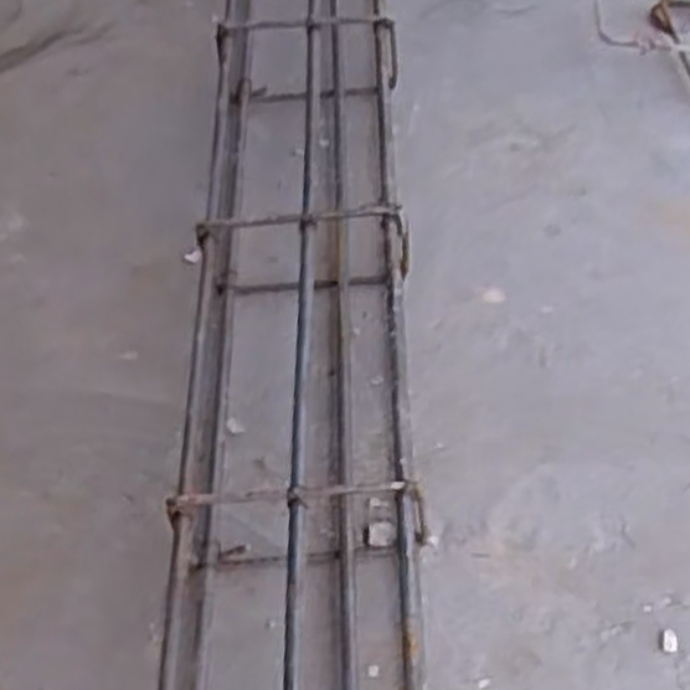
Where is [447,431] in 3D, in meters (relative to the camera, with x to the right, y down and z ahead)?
(0.075, 0.063, 0.703)

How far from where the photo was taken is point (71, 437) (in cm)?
76.9

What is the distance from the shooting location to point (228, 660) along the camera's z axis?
629mm

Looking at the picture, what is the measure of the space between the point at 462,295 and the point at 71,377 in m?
0.321

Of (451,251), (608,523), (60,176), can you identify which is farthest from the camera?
(60,176)

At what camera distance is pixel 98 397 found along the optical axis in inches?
30.87

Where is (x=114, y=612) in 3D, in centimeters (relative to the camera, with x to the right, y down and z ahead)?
(-15.4, 18.2, 66.5)

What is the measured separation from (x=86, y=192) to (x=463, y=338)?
406mm

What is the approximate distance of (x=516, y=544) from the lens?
0.643 metres

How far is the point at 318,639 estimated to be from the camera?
0.618 metres

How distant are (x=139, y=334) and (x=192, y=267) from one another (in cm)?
7.5

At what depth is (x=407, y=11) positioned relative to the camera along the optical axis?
106.3 centimetres

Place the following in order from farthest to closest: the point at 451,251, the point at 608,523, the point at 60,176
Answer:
the point at 60,176 > the point at 451,251 > the point at 608,523

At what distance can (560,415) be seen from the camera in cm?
70.3

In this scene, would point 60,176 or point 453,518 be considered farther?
point 60,176

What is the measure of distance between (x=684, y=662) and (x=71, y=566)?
0.417 m

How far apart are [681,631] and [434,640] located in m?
0.156

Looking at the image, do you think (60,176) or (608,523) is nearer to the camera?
(608,523)

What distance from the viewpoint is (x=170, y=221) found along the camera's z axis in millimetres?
891

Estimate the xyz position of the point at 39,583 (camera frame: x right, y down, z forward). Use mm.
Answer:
(-211, 167, 688)

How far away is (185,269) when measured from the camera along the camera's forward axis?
0.850 m

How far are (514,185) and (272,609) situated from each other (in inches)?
17.47
